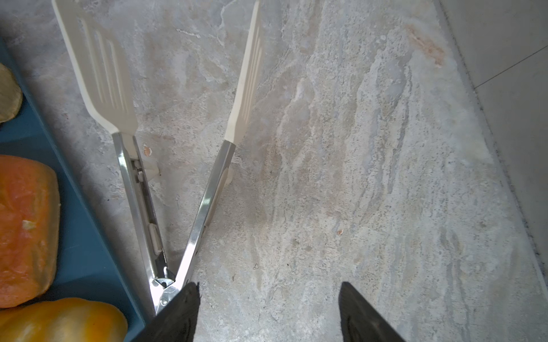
Prompt: How far are the tips of the gripper jaws from the dark teal tray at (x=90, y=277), in centimeters? Spell it out.
Response: seventeen centimetres

